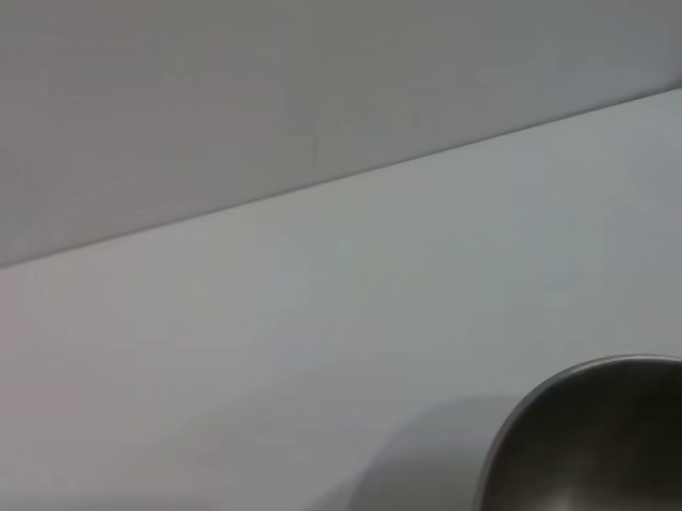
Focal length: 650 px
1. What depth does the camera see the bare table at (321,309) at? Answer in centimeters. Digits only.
36.6
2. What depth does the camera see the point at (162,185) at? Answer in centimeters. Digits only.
36.0
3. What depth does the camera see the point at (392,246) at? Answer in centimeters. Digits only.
41.8
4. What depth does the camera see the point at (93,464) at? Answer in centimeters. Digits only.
27.8
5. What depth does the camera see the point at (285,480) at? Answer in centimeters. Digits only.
29.0
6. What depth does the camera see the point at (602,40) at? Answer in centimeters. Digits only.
52.9
